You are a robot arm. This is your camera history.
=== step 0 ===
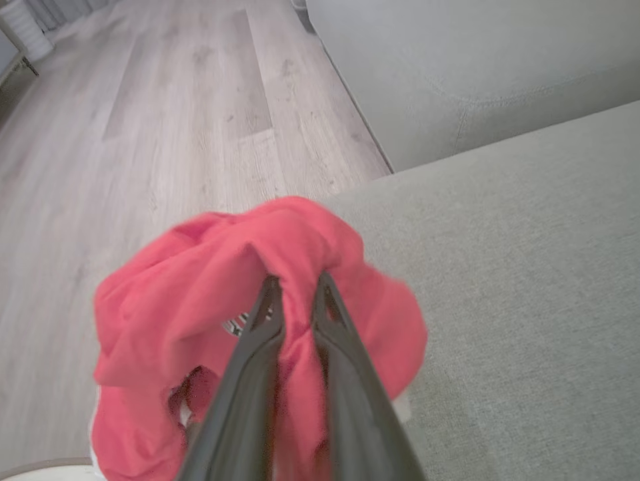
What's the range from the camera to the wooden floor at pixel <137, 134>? I'd estimate 52.6 inches.
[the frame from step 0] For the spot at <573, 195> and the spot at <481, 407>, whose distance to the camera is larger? The spot at <573, 195> lies farther out.
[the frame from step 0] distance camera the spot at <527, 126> It's about 19.4 inches away.
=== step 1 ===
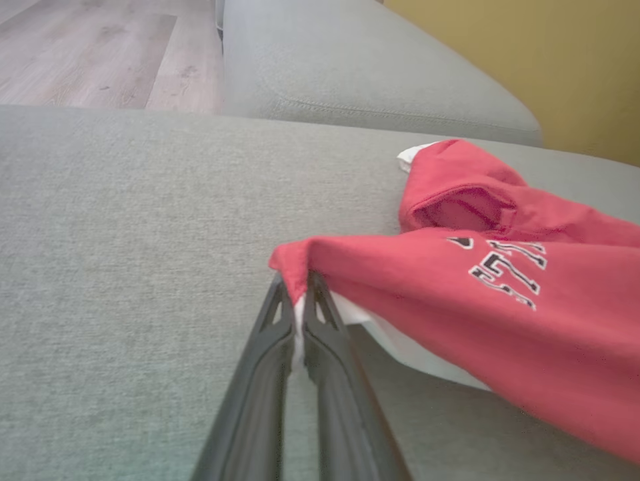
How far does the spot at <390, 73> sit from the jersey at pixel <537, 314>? My estimate is 21.3 inches.
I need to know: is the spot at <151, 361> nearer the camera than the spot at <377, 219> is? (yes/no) yes
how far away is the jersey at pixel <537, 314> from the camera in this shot Roughly 4.5 inches from the viewpoint.
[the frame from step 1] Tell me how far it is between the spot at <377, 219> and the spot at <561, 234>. About 4.0 inches, straight-line.
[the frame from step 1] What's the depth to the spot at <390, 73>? 22.1 inches.
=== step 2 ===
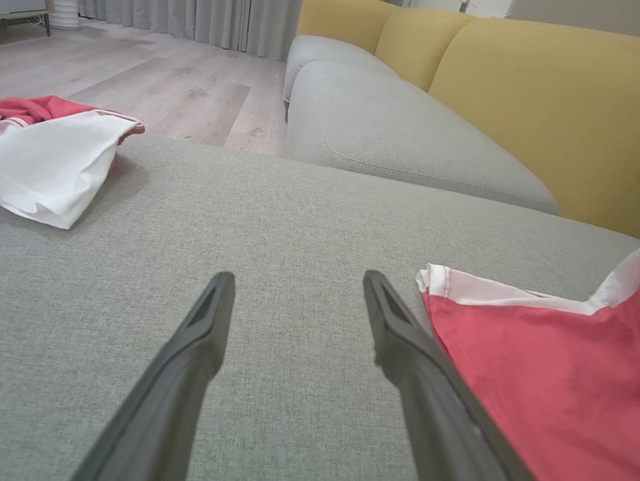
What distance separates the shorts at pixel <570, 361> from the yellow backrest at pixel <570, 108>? They're about 32.8 inches apart.
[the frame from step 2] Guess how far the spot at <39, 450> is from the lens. Around 5.0 inches.
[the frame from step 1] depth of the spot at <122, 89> Close to 43.4 inches.
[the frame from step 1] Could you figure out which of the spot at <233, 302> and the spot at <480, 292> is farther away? My answer is the spot at <233, 302>.
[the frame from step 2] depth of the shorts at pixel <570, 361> Somewhere near 8.8 inches.
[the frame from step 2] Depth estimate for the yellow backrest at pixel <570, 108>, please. Somewhere near 32.0 inches.
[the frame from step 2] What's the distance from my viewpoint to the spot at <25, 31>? It's 86.3 inches away.
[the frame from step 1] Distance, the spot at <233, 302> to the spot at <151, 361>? Roughly 1.7 inches in a straight line.
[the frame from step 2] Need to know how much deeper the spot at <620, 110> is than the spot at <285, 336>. The spot at <620, 110> is 19.6 inches farther back.
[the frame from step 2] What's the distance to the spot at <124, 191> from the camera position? Roughly 10.9 inches from the viewpoint.
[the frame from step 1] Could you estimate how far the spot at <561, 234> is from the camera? Around 7.2 inches.
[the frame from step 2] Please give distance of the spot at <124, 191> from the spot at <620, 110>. Around 36.5 inches.
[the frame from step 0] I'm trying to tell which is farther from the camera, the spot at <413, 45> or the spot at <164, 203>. I think the spot at <164, 203>.
